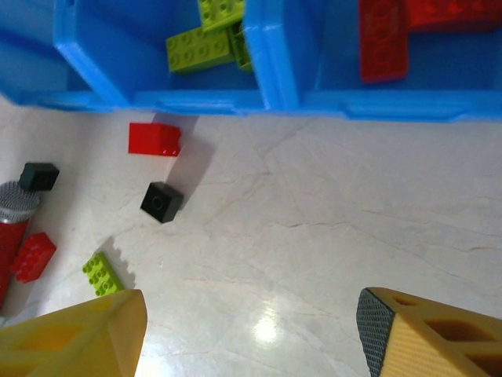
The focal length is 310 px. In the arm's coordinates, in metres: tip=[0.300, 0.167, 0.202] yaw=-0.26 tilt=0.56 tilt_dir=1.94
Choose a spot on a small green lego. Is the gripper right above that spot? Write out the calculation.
Small green lego: at (100, 272)
Spot straight below the gripper: (325, 225)
Gap right in the image ≈ -0.259 m
Gap up in the image ≈ -0.065 m
Image right, in the arm's axes = (cos(yaw), sin(yaw)) = (cos(-0.26), sin(-0.26)) = (0.966, -0.257)
Image up, in the arm's axes = (-sin(yaw), cos(yaw)) = (0.257, 0.966)
Move = gap right * image right + gap up * image up = -0.259 * (0.966, -0.257) + (-0.065) * (0.257, 0.966) = (-0.267, 0.004) m
New position = tip + move = (0.300, 0.167) + (-0.267, 0.004) = (0.033, 0.171) m
Length of the move = sqrt((-0.267)^2 + 0.004^2) = 0.267 m
Lined up (within 0.02 m)? 0.267 >= 0.02, so no
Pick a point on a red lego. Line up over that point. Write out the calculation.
Red lego: at (158, 139)
Spot straight below the gripper: (325, 225)
Gap right in the image ≈ -0.153 m
Gap up in the image ≈ 0.080 m
Image right, in the arm's axes = (cos(yaw), sin(yaw)) = (cos(-0.26), sin(-0.26)) = (0.966, -0.257)
Image up, in the arm's axes = (-sin(yaw), cos(yaw)) = (0.257, 0.966)
Move = gap right * image right + gap up * image up = -0.153 * (0.966, -0.257) + 0.080 * (0.257, 0.966) = (-0.127, 0.117) m
New position = tip + move = (0.300, 0.167) + (-0.127, 0.117) = (0.173, 0.284) m
Length of the move = sqrt((-0.127)^2 + 0.117^2) = 0.173 m
Lined up already (within 0.02 m)? 0.173 >= 0.02, so no
